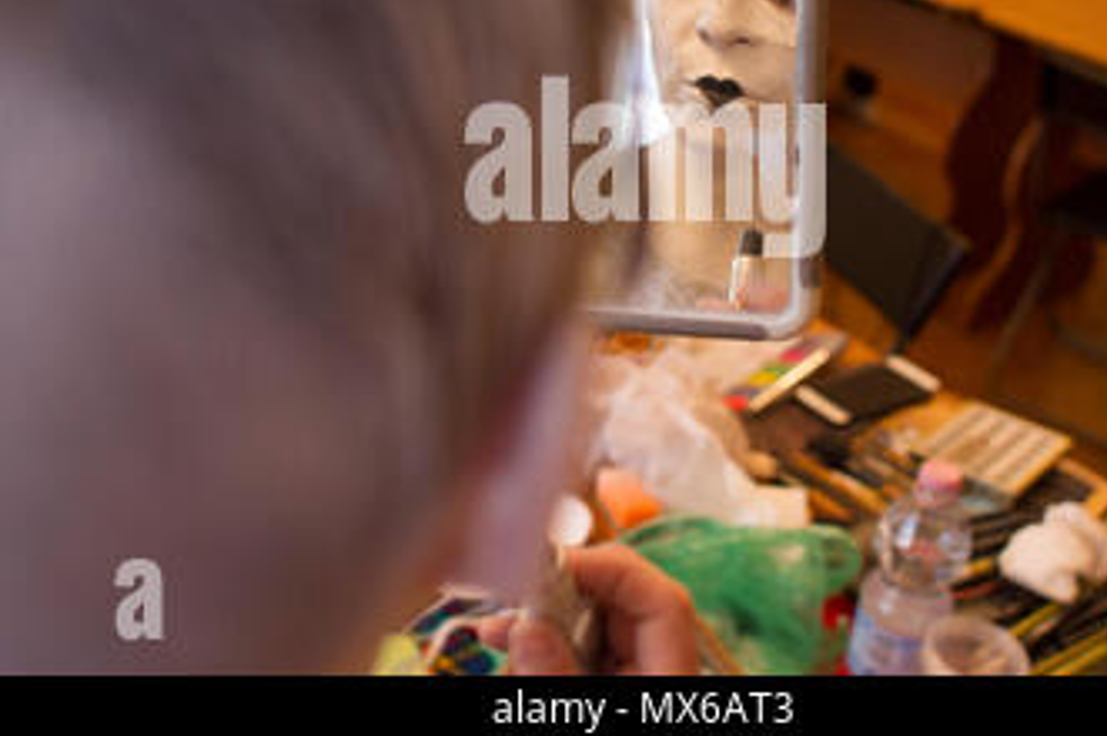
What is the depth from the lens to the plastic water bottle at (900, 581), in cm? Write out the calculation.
Edges: (943, 461), (881, 675)
Actual span parallel to the image plane: about 19.3 cm
Apparent span = sqrt((943 - 881)^2 + (675 - 461)^2) = 223 px
Focal length: about 1100 px
Distance from the camera = focal length * actual span / apparent span = 1100 * 19.3 / 223 = 95.2 cm
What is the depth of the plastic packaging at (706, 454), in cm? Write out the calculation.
Edges: (600, 373), (810, 523)
Actual span parallel to the image plane: about 25.0 cm
Apparent span = sqrt((810 - 600)^2 + (523 - 373)^2) = 258 px
Distance from the camera = focal length * actual span / apparent span = 1100 * 25.0 / 258 = 106.6 cm
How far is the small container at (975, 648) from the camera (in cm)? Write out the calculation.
Edges: (921, 659), (1029, 659)
Actual span parallel to the image plane: about 8.8 cm
Apparent span = 1029 - 921 = 108 px
Distance from the camera = focal length * actual span / apparent span = 1100 * 8.8 / 108 = 89.6 cm
